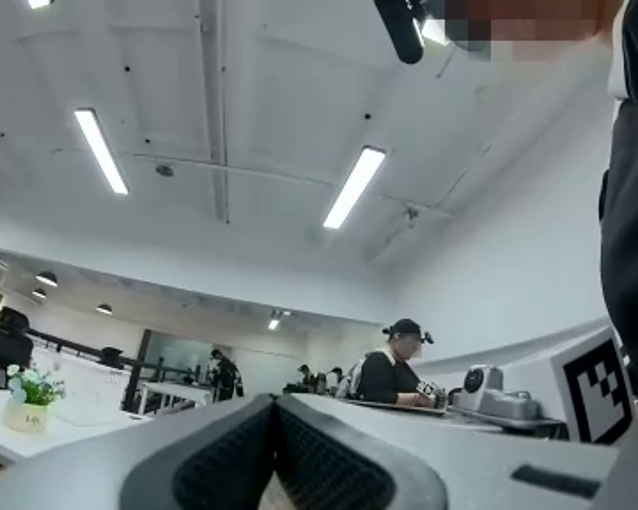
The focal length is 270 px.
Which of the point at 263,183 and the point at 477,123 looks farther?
the point at 263,183

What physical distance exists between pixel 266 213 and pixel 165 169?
1.794 metres

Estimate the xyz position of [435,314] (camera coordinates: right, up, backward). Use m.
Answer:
(1.445, -0.716, -3.204)

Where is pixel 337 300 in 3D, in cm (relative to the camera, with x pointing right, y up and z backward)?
(29.2, -69.0, -408.1)

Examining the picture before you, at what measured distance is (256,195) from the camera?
142.54 inches

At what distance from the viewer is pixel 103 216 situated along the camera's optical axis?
3516mm

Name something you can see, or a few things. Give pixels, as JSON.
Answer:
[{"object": "flowers", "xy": [31, 388]}]

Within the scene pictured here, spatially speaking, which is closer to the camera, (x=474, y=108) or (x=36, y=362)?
(x=36, y=362)

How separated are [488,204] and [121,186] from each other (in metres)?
4.076

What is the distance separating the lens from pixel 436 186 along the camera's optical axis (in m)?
3.194

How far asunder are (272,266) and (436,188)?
2518 mm

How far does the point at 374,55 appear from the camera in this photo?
196.0 cm

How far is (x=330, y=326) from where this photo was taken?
568.2 centimetres

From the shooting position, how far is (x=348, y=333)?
17.443 ft

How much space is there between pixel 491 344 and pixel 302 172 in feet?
9.099

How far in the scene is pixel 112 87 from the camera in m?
2.174

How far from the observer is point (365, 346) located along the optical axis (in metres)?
4.532

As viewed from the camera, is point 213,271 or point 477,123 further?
point 213,271
